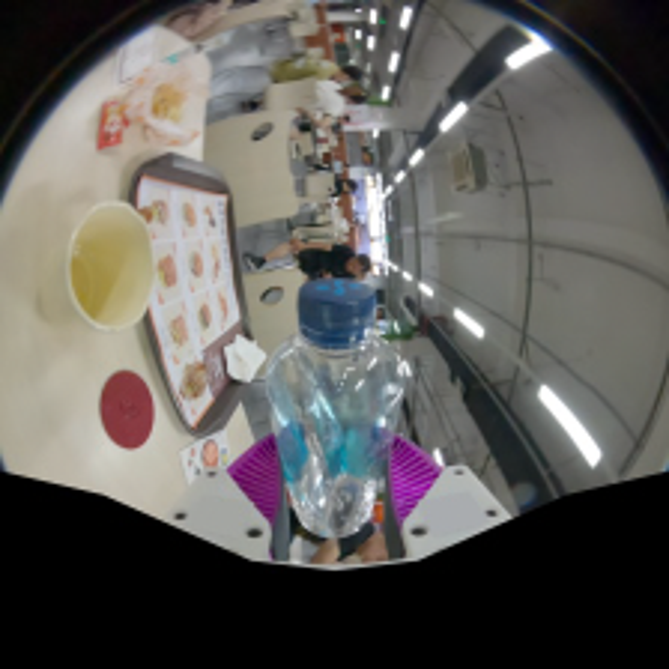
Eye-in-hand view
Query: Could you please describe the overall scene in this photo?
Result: The fisheye view, turned on its side, shows a gripper with purple fingers holding a clear plastic bottle with a blue cap. A pale table holds a cup of yellowish liquid, a tray with a food-picture liner, a dark red disc and some food packaging. Behind it is a large indoor dining area with people, more tables and rows of bright ceiling lights.
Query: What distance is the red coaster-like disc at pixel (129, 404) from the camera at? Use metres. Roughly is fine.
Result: 0.2 m
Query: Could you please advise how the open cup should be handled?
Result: Keep it upright and move it slowly.
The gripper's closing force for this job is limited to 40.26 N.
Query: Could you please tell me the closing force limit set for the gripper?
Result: 40.26 N
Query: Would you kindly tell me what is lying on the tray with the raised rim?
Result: A paper liner printed with food pictures.
